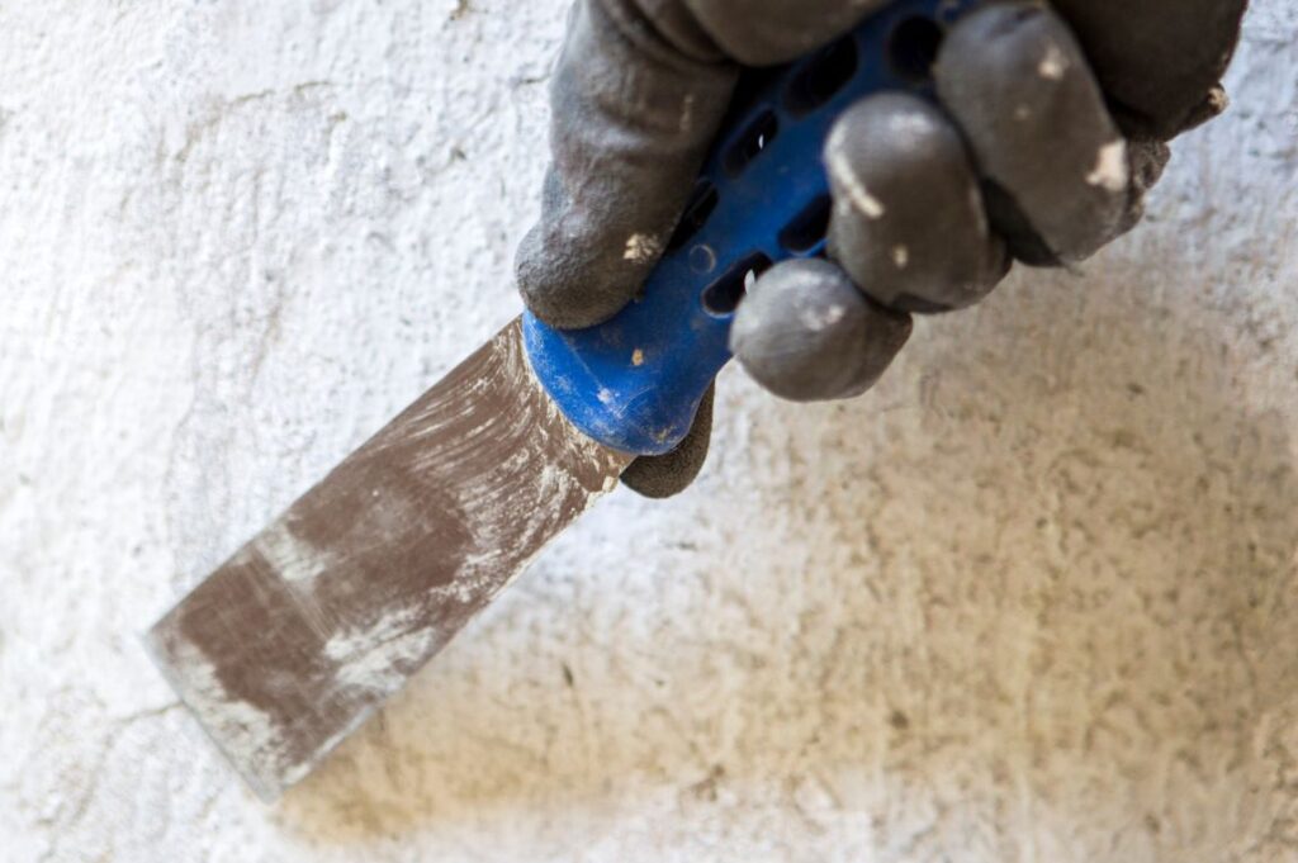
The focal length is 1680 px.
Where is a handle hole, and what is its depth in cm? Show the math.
Position in the image: (822, 76)
Endpoints: (790, 112), (856, 41)
Size in pixels = sqrt((856 - 790)^2 + (112 - 41)^2) = 97 px
Actual size: about 2.0 cm
Distance from the camera = focal length * actual size / size in pixels = 1680 * 2.0 / 97 = 34.6 cm
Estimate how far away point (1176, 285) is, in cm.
48.1
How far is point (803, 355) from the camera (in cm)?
33.4
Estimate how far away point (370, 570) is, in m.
0.470
